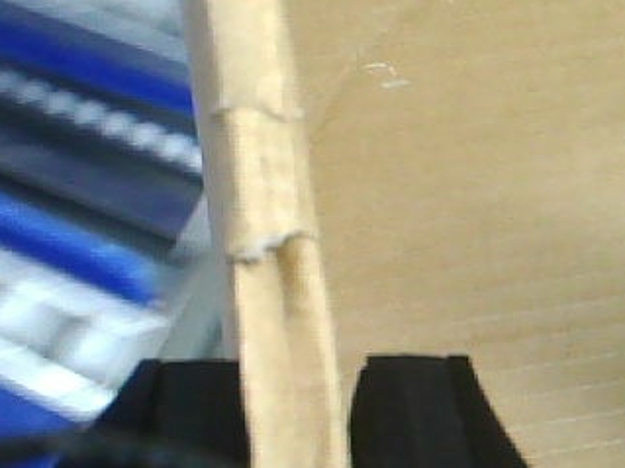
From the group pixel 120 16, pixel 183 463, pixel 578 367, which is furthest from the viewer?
pixel 120 16

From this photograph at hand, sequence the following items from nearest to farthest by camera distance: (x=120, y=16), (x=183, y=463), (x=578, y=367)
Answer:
(x=183, y=463)
(x=578, y=367)
(x=120, y=16)

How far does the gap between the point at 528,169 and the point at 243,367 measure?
0.757 ft

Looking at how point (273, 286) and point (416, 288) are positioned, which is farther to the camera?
point (416, 288)

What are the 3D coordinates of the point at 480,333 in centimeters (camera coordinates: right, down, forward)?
(4.8, 2.8, 28.6)

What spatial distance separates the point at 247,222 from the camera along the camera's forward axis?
8.9cm

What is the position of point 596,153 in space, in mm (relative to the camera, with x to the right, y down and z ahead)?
(89, -26, 309)

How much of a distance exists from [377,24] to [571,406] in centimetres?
13.1

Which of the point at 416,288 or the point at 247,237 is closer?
the point at 247,237

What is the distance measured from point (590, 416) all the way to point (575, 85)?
0.105 meters

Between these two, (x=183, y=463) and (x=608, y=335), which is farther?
(x=608, y=335)

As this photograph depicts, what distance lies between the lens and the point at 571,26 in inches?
12.72

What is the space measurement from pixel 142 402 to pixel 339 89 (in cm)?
22.2

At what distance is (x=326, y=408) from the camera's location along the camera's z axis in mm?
89

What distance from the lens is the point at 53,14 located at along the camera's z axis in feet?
1.563

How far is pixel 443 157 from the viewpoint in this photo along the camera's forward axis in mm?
302

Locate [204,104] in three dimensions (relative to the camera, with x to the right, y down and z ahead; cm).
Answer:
(-1.2, -1.4, 10.5)

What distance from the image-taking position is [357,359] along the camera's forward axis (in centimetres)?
28.3

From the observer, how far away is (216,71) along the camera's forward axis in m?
0.094

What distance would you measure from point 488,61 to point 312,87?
59 mm

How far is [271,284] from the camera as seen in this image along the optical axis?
0.293 feet

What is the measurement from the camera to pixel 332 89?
12.11 inches

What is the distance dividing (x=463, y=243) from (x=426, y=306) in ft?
0.076
